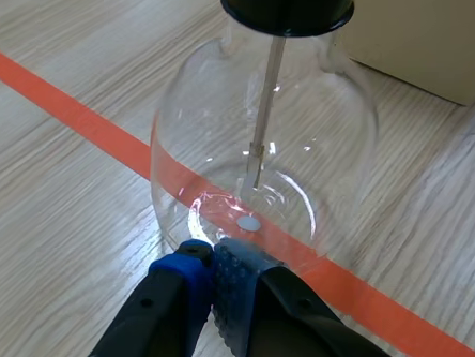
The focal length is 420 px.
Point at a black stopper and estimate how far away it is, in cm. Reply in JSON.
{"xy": [273, 4], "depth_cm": 11.2}
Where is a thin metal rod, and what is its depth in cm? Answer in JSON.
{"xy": [256, 154], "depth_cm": 14.5}
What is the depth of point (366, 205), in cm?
22.4
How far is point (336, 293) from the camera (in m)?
0.20
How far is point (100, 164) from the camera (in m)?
0.24
